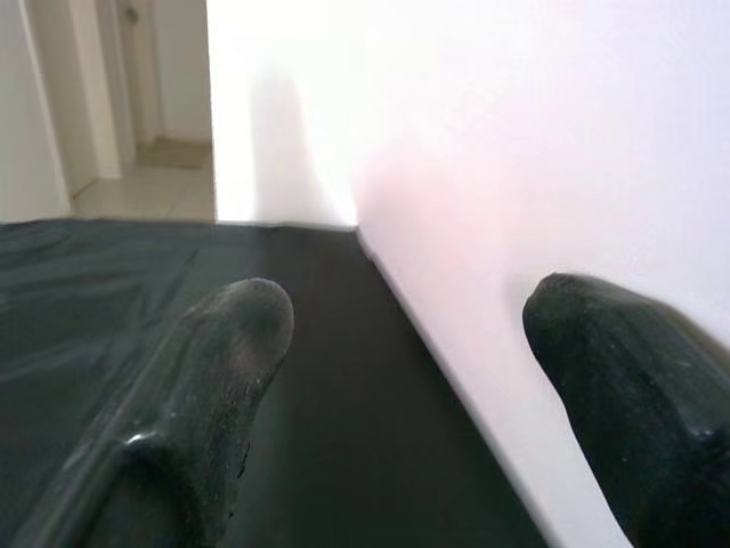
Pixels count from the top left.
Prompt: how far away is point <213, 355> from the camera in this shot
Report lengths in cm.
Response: 6.9 centimetres.

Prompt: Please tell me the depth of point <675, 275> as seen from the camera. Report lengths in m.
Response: 0.089 metres.

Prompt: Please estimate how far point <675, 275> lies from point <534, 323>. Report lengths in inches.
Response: 1.1 inches.

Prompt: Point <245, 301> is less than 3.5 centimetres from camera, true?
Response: Nope.

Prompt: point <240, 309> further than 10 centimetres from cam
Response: Nope.

